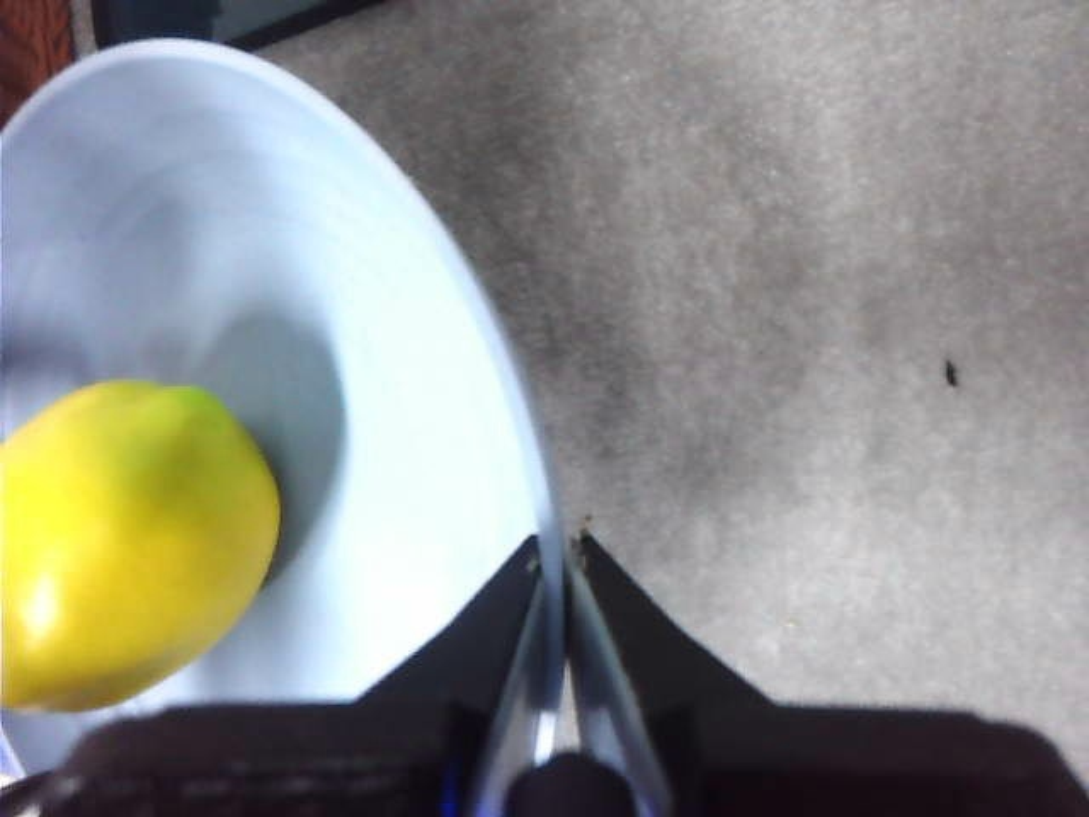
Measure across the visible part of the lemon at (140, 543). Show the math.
Actual span ~ 6.8 cm
Edges: (140, 382), (140, 691)
Span in the image = 691 - 382 = 309 px
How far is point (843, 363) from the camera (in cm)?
17.3
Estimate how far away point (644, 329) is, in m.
0.197
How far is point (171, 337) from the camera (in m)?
0.194
